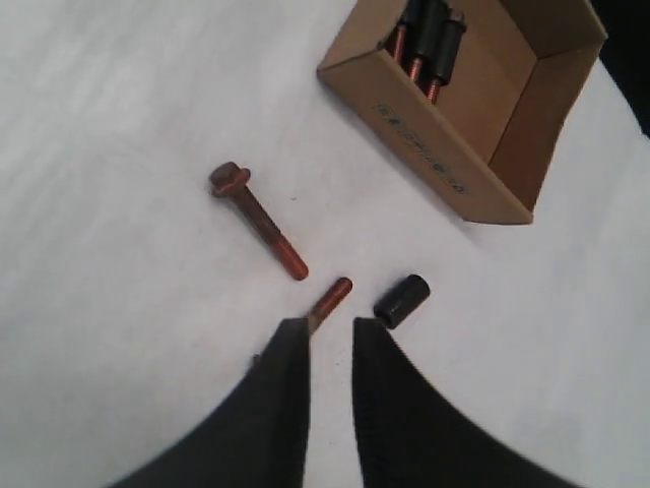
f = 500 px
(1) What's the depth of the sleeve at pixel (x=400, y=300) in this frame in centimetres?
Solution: 28.1
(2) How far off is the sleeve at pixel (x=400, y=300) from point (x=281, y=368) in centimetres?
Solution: 19.7
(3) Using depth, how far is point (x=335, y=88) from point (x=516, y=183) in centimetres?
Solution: 13.3
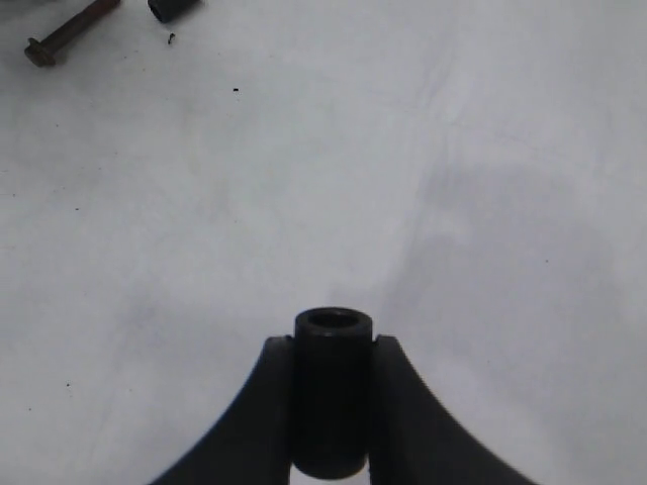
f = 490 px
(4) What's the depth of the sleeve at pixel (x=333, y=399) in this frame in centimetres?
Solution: 10.3
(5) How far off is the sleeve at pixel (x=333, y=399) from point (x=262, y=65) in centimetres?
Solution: 28.5
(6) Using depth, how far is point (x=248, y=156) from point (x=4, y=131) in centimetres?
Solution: 15.1
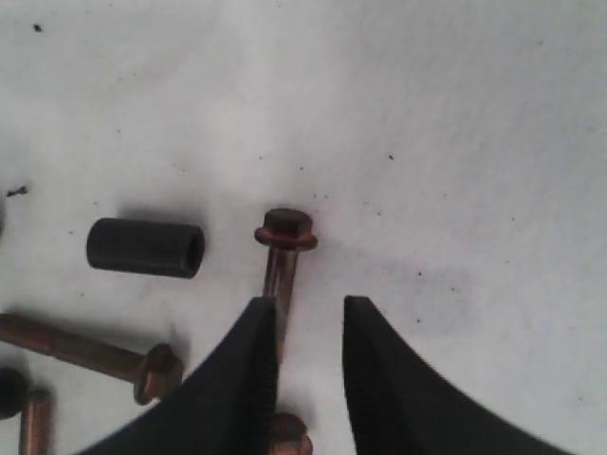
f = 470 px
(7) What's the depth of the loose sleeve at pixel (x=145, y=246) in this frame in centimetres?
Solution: 15.2
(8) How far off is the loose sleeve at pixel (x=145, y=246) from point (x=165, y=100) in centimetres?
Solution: 5.1
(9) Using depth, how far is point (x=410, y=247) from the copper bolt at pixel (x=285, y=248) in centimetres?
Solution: 4.2
